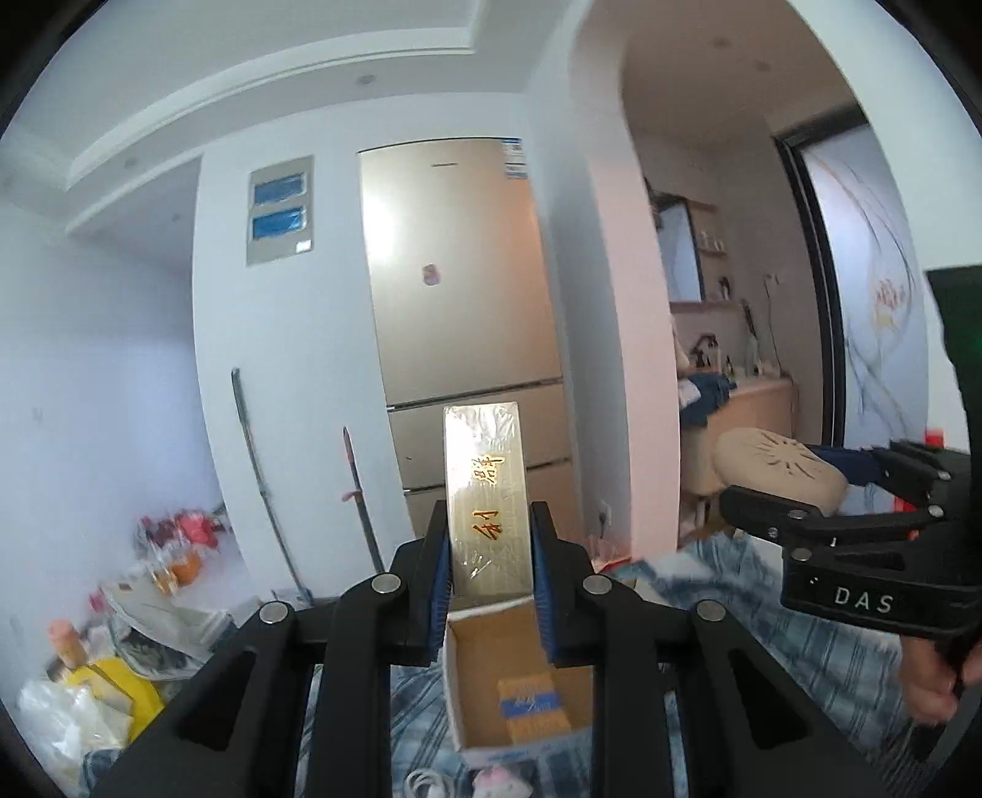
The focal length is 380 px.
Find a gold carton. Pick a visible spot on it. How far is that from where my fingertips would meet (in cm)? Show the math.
Where the fingertips would meet: pixel (490, 512), depth ≈ 13.1 cm
Gold carton: pixel (487, 497), depth ≈ 10.2 cm
Ahead = object depth - fingertip depth = 10.2 - 13.1 = -2.9 cm
Right of the fingertips ≈ -0.1 cm
Down from the fingertips ≈ -1.2 cm
Total distance = √(ahead² + right² + down²) = √((-2.9)² + (-0.1)² + (-1.2)²) = 3.1 cm
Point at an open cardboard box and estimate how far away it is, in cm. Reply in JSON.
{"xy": [479, 670], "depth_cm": 33.7}
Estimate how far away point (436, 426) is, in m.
1.060
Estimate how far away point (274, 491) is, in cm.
146.6
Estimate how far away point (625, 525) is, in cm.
137.0
